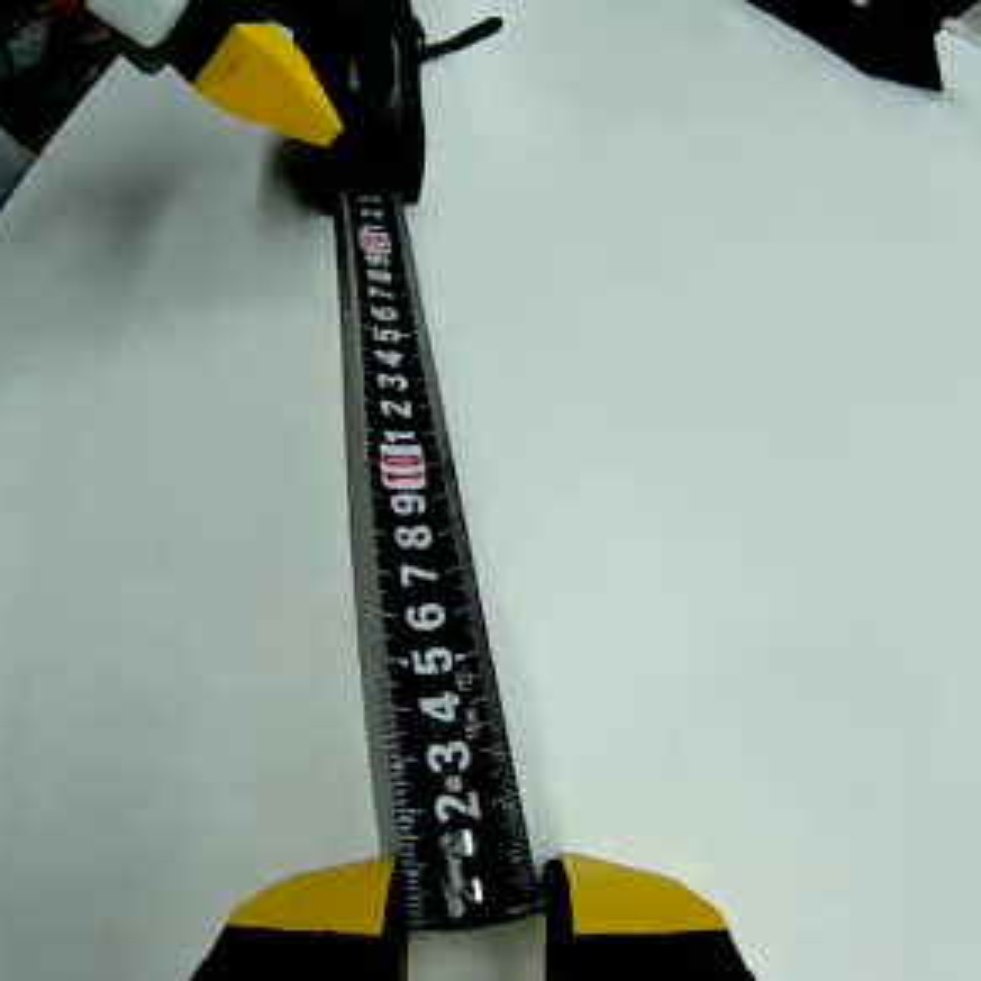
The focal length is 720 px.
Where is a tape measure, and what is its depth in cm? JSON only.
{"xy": [460, 837], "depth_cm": 11.4}
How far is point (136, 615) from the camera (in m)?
0.161
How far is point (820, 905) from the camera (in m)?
0.121
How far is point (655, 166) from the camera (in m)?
0.274
